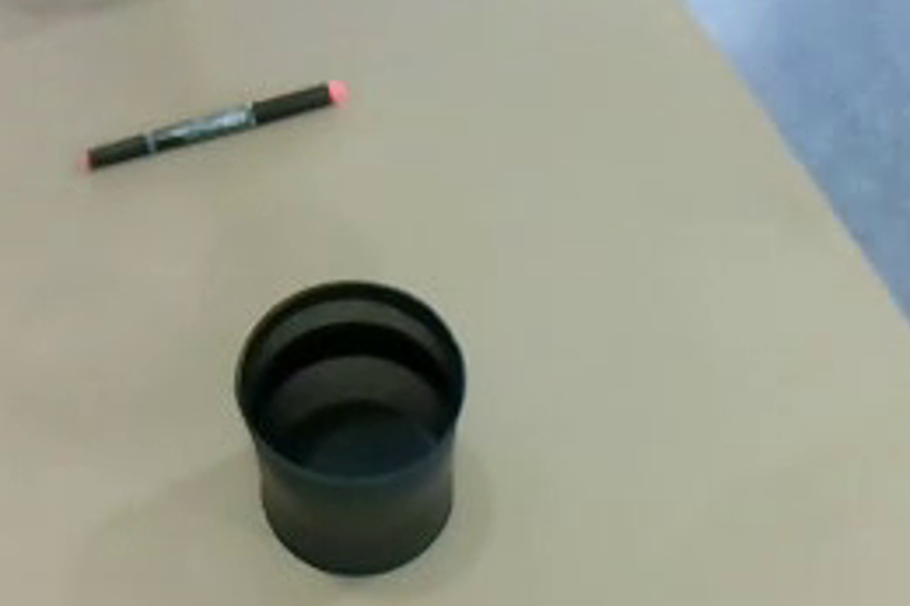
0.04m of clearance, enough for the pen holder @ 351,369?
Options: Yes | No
No
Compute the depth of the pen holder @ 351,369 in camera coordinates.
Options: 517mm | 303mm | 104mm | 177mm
517mm
